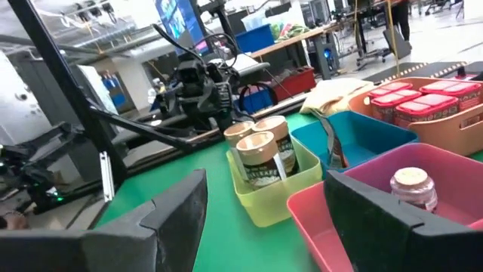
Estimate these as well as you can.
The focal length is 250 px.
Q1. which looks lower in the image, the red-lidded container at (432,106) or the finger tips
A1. The finger tips are lower in the image.

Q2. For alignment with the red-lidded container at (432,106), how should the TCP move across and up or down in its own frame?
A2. The sideways and vertical offset from the gripper's axis to the red-lidded container at (432,106) is 24.7 centimetres to the right and 2.4 centimetres down.

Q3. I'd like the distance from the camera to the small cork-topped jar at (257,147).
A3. Roughly 33.8 centimetres.

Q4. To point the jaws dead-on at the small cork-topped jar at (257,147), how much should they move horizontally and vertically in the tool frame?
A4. It's 0.7 centimetres to the right and 7.7 centimetres down.

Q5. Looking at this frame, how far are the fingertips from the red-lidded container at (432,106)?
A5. Estimated at 34.1 centimetres.

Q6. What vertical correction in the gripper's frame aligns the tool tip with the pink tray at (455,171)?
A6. The up/down move of the end effector in its own frame that lines it up with the pink tray at (455,171) is 7.0 centimetres down.

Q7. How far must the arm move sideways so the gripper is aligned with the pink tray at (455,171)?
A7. 21.3 centimetres to the right.

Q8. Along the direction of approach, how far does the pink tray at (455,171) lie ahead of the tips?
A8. The pink tray at (455,171): 13.5 centimetres.

